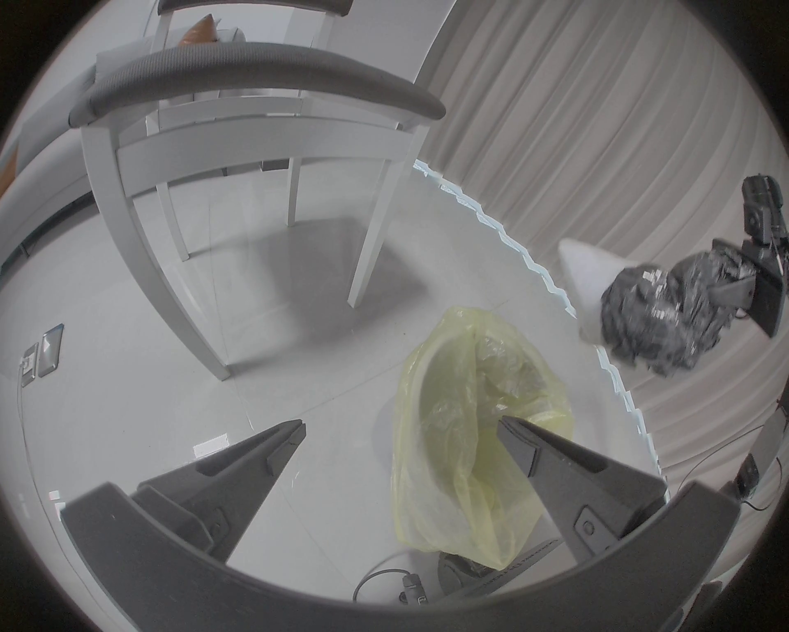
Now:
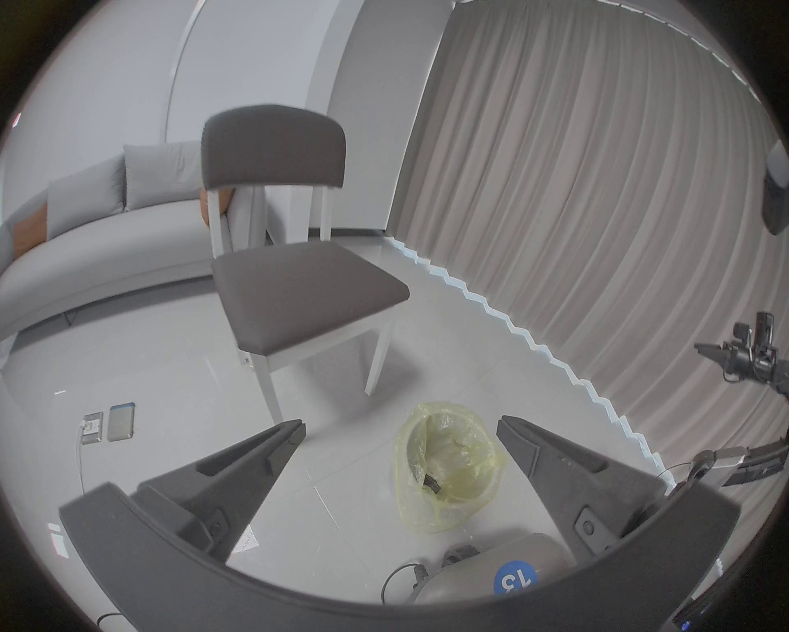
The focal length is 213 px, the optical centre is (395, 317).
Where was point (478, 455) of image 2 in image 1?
[526, 412]
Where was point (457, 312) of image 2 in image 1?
[471, 231]
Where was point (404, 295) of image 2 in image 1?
[439, 106]
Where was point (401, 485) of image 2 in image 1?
[404, 475]
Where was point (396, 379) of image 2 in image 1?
[393, 291]
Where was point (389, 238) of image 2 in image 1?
hidden
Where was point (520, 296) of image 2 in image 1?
[544, 230]
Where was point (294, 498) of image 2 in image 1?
hidden
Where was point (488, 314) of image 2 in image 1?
[504, 243]
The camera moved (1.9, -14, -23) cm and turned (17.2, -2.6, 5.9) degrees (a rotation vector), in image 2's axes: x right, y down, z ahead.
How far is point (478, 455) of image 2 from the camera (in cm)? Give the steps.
In image 1: (526, 412)
Lens distortion: too large to triangulate
Depth by eye ≈ 44.5 cm
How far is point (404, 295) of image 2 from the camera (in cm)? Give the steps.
In image 1: (439, 106)
Lens distortion: too large to triangulate
Depth by eye ≈ 47.9 cm
